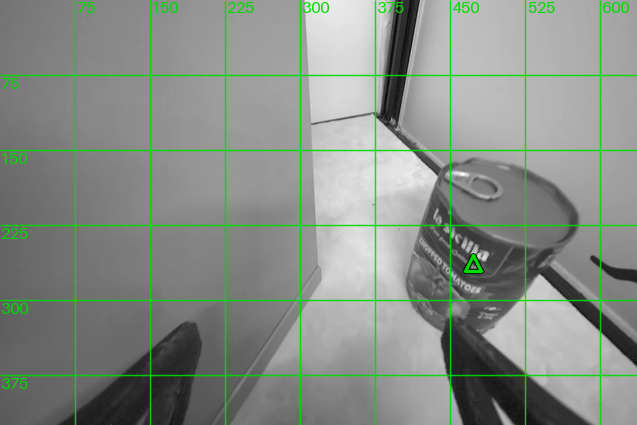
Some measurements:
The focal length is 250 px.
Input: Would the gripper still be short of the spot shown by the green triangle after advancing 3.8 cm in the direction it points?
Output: yes
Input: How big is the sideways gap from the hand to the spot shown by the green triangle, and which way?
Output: right by 9.1 cm
